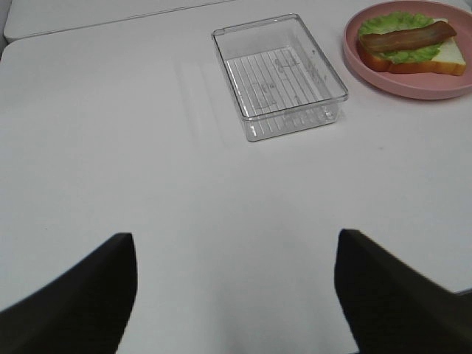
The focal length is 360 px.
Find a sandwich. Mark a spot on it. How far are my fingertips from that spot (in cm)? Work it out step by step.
Where the fingertips would meet: pixel (234, 256), depth ≈ 12.1 cm
Sandwich: pixel (399, 42), depth ≈ 51.3 cm
Ahead = object depth - fingertip depth = 51.3 - 12.1 = 39.2 cm
Right of the fingertips ≈ 23.0 cm
Down from the fingertips ≈ -19.7 cm
Total distance = sqrt(ahead^2 + right^2 + down^2) = sqrt(39.2^2 + 23.0^2 + (-19.7)^2) = 49.5 cm
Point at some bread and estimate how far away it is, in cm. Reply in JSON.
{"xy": [448, 62], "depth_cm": 49.9}
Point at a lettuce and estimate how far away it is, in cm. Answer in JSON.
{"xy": [399, 20], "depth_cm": 55.5}
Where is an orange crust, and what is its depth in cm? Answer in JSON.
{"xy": [372, 62], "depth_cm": 51.8}
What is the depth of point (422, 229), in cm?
37.7
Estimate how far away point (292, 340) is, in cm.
32.1
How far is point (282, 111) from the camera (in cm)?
42.9
